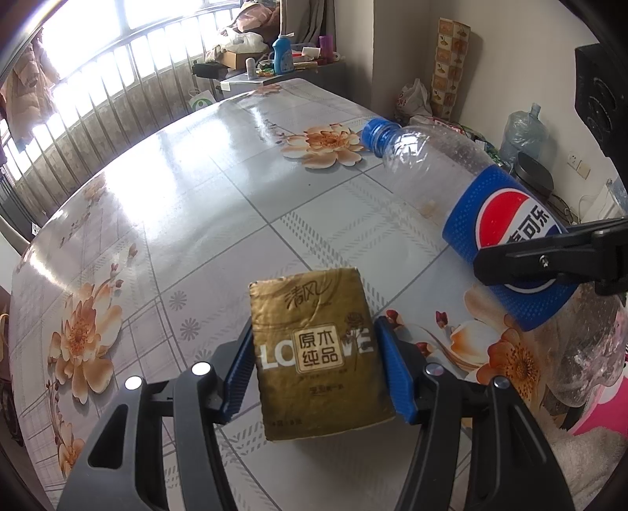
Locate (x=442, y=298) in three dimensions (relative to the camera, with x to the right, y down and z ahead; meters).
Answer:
(0.078, 0.021, 0.132)

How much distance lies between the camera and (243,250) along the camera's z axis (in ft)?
0.528

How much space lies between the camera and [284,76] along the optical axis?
0.764 metres

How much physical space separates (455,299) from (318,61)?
120.5 centimetres

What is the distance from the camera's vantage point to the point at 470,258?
113 mm

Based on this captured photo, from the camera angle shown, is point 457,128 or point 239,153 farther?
point 457,128

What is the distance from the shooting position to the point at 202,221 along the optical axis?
181 mm

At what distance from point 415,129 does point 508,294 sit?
110mm

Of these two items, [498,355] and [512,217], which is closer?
[512,217]

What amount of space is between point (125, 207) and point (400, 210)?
0.943 feet

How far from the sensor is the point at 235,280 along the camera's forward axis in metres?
0.148

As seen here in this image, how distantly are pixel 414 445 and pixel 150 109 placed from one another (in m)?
2.380

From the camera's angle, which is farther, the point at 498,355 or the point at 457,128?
the point at 457,128

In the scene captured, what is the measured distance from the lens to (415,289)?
0.137 metres

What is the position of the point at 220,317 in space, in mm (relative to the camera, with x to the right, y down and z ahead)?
(-56, 31, 134)

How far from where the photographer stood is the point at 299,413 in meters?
0.080

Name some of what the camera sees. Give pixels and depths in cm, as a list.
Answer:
- table (176, 196): 20.5 cm
- tissue pack (318, 353): 9.2 cm

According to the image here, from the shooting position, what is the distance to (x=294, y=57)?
81.7 centimetres
